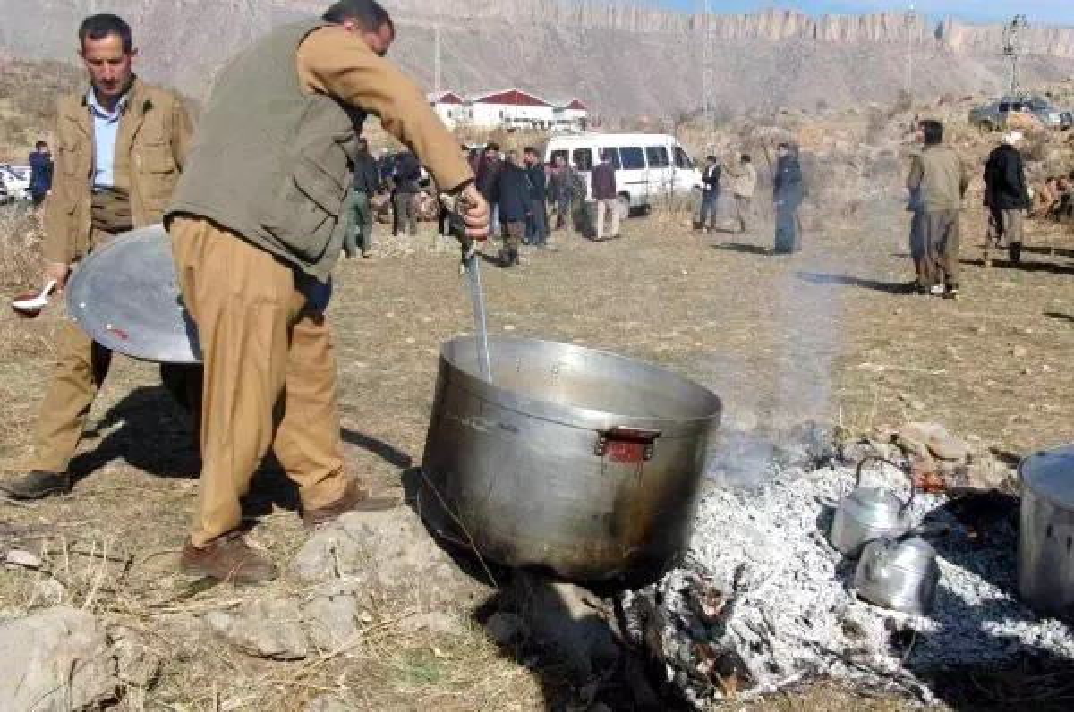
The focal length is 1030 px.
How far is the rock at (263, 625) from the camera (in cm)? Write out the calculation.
Endpoints: (207, 623), (303, 624)
True size ≈ 27.8 cm
Size in the image = √((303 − 207)² + (624 − 623)²) = 96 px
Distance = focal length × true size ÷ size in the image = 1030 × 27.8 ÷ 96 = 298.3 cm
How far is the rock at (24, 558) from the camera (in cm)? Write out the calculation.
Endpoints: (3, 556), (41, 562)
True size ≈ 11.9 cm
Size in the image = √((41 − 3)² + (562 − 556)²) = 38 px
Distance = focal length × true size ÷ size in the image = 1030 × 11.9 ÷ 38 = 322.6 cm
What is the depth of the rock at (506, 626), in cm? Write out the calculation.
Endpoints: (484, 627), (523, 627)
True size ≈ 12.0 cm
Size in the image = 523 − 484 = 39 px
Distance = focal length × true size ÷ size in the image = 1030 × 12.0 ÷ 39 = 316.9 cm
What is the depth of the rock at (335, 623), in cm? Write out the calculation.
Endpoints: (331, 594), (331, 653)
True size ≈ 17.6 cm
Size in the image = 653 − 594 = 59 px
Distance = focal length × true size ÷ size in the image = 1030 × 17.6 ÷ 59 = 307.3 cm
